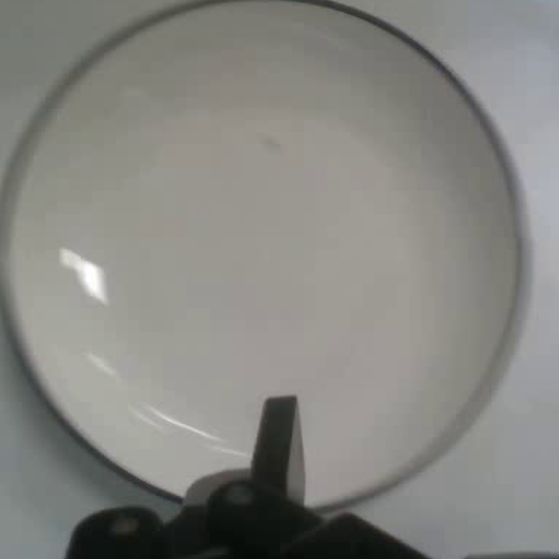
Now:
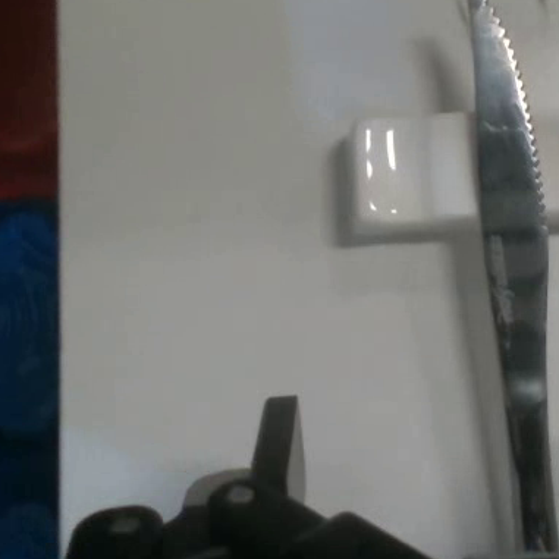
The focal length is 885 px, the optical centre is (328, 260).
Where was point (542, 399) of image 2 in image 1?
out of view
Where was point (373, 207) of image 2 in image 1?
out of view
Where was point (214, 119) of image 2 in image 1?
out of view
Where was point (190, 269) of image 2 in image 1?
out of view
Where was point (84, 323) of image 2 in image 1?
out of view
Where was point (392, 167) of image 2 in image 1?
out of view
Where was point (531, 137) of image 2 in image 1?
out of view
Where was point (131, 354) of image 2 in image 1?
out of view
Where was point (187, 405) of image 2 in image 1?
out of view
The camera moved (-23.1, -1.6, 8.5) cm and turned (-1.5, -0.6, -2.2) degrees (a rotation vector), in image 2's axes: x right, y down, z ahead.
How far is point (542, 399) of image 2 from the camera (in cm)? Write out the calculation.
Match in image 1: out of view, so can't triangulate
Estimated depth ≈ 24.2 cm
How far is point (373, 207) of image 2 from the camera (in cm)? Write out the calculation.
Match in image 1: out of view, so can't triangulate
Estimated depth ≈ 24.1 cm
